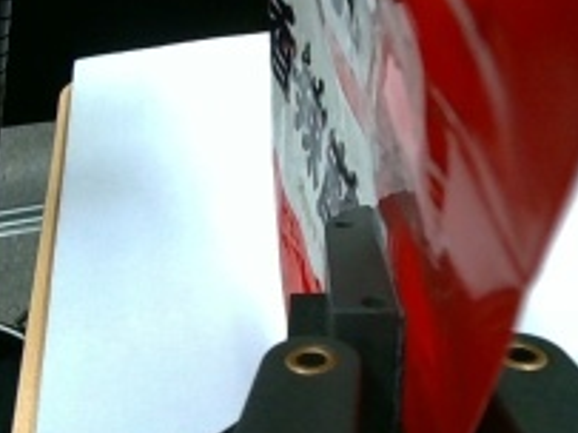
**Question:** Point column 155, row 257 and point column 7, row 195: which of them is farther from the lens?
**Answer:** Point column 7, row 195.

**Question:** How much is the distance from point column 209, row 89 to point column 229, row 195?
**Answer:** Around 11.2 centimetres.

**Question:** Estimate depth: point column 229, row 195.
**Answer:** Around 34.1 centimetres.

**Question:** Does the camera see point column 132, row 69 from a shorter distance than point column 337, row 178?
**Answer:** No.

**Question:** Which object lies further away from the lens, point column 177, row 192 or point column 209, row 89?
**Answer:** Point column 209, row 89.

